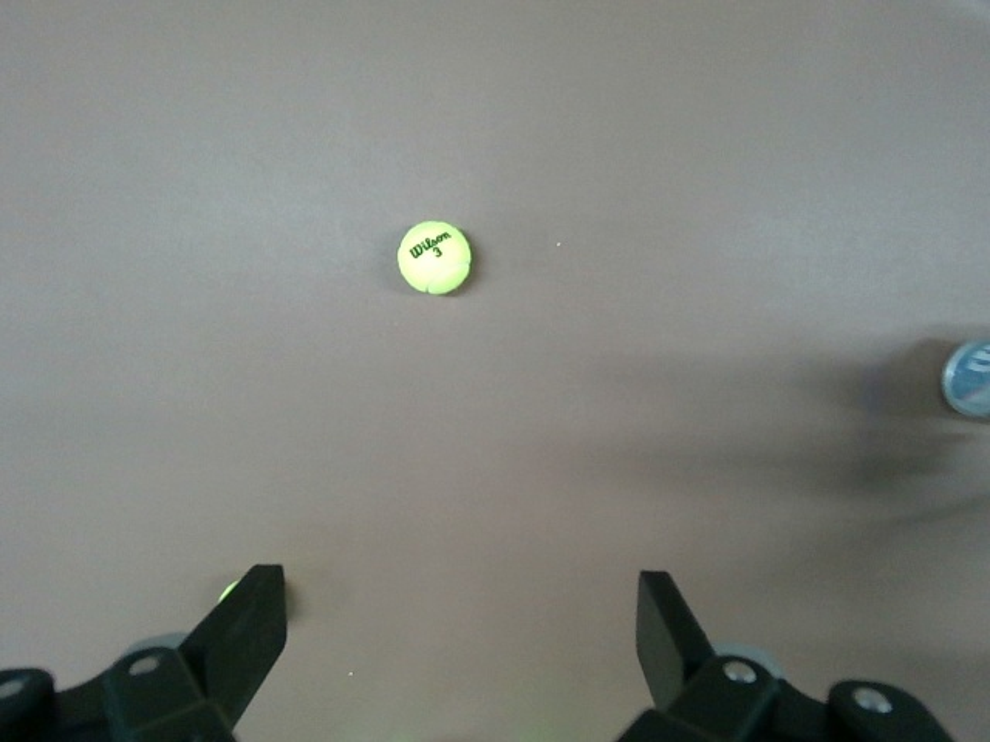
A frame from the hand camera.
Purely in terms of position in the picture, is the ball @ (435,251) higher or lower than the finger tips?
higher
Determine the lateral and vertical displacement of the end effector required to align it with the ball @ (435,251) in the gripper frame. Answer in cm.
4.9 centimeters left, 14.3 centimeters up
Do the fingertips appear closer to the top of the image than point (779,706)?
yes
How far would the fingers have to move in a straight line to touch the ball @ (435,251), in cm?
about 42.0 centimeters
